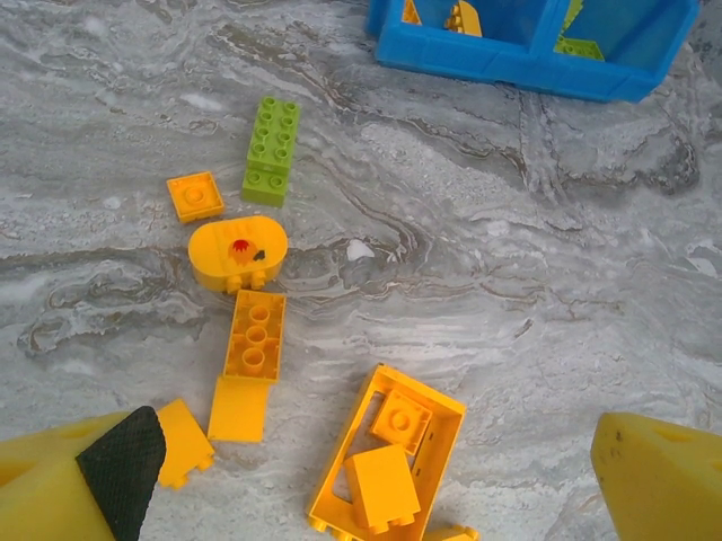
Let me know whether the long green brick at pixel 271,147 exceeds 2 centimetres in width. yes
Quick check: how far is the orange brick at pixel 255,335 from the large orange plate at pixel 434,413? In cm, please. 13.1 centimetres or so.
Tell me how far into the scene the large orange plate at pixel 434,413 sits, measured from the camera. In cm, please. About 30.0 centimetres.
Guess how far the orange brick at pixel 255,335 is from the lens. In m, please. That's 0.283 metres.
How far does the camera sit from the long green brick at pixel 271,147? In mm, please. 327 millimetres, roughly.
